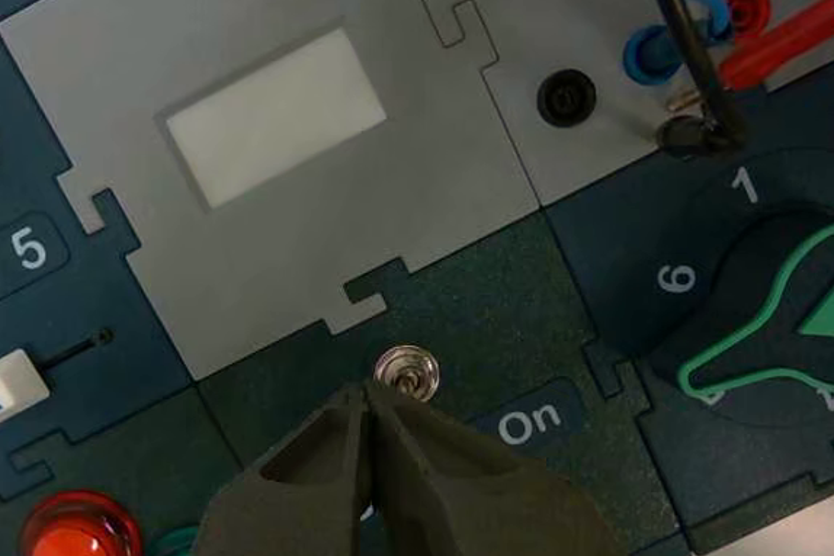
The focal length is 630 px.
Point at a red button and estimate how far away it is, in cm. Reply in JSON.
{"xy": [79, 534], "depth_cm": 16.1}
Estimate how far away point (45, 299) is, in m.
0.159
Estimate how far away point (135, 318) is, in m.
0.160
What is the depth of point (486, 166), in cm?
15.6
